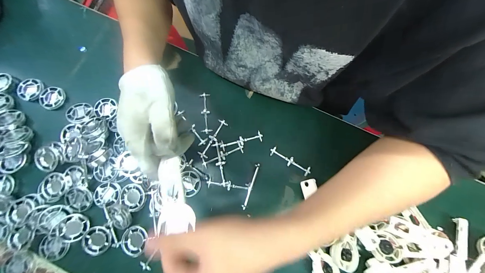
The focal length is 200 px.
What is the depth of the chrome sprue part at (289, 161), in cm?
33.6
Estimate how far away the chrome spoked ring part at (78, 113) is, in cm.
33.7
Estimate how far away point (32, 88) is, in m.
0.35
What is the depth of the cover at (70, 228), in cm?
29.8
